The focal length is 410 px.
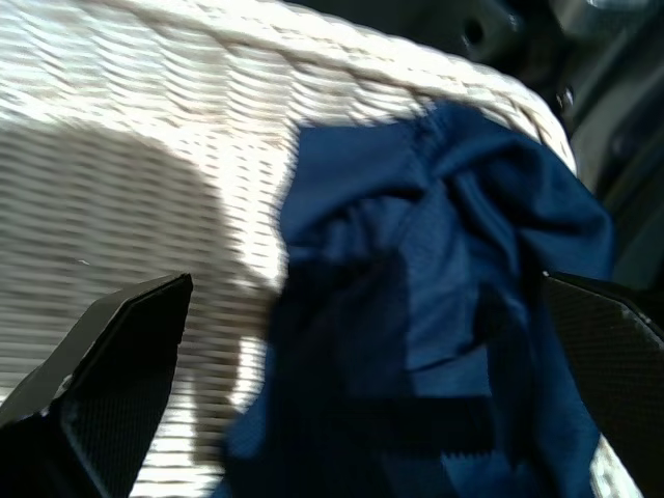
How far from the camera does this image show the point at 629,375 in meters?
0.08

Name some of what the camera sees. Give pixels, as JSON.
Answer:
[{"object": "navy garment", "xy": [446, 312]}]

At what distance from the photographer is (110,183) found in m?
0.12

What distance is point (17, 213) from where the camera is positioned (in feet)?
0.38

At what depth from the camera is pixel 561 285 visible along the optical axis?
95 mm

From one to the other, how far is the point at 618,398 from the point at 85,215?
143 millimetres

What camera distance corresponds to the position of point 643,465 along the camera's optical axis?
0.246ft

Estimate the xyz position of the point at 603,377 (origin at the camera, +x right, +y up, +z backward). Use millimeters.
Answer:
(57, -27, -83)

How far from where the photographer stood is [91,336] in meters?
0.07

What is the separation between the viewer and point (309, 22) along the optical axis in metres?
0.10

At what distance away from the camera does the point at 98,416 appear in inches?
2.46

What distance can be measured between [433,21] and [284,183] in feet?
0.26

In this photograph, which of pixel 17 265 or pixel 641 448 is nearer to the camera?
pixel 641 448

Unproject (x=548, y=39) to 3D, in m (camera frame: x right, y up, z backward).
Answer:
(0.068, 0.065, -0.125)

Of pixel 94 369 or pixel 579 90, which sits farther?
pixel 579 90

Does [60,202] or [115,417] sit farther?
[60,202]

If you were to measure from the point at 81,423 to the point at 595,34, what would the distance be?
0.508ft
